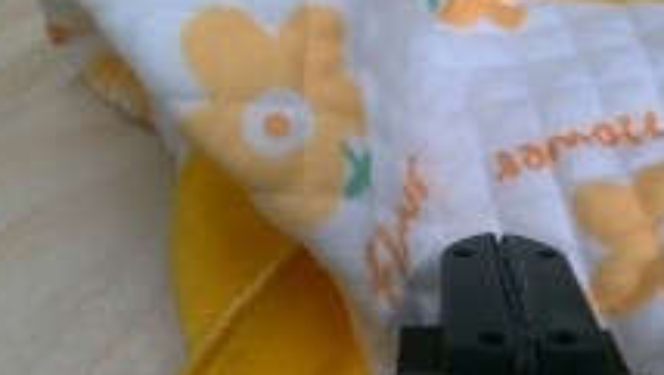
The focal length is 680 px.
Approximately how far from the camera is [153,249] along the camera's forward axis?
0.400 ft

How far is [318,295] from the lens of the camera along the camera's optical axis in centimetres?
9.9

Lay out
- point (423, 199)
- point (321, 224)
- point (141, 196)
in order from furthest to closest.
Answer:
point (141, 196) > point (423, 199) > point (321, 224)

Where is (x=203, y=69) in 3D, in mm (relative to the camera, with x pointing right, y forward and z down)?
(-16, 92, -15)

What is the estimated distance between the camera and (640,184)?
10.3 cm

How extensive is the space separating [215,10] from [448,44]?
0.060 meters

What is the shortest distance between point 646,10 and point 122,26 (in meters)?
0.104

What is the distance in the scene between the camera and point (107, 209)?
130 millimetres

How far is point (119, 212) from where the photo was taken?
0.130 metres

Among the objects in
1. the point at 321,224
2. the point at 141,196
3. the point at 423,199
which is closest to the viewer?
the point at 321,224

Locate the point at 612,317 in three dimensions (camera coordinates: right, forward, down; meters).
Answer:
(0.041, 0.092, 0.019)

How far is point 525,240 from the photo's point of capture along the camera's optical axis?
97mm

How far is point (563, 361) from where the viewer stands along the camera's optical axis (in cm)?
7.4

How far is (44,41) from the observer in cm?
15.0

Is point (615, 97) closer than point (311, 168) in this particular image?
No

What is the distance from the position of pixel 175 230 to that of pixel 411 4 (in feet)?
0.214

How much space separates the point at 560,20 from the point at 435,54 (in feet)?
0.104

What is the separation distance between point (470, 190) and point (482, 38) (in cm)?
4.6

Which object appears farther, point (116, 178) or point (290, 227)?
point (116, 178)

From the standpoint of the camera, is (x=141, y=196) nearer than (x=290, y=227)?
No

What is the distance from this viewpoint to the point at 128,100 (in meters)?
0.137

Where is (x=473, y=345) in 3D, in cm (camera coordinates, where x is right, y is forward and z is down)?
(1.7, 7.7, 1.9)

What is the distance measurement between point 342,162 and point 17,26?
9.2 centimetres
